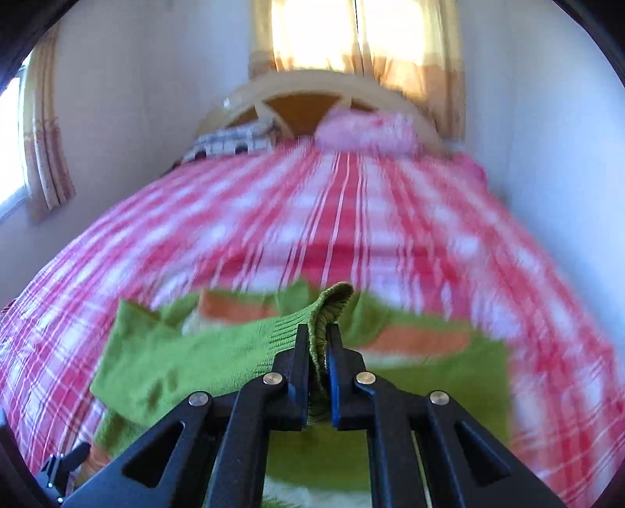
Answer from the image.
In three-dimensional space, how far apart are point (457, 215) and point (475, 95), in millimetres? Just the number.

1479

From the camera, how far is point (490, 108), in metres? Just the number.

1.098

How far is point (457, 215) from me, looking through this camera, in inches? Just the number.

19.5

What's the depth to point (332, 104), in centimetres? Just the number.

132.6

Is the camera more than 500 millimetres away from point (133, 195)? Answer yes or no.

yes

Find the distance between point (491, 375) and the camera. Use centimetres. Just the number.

17.9

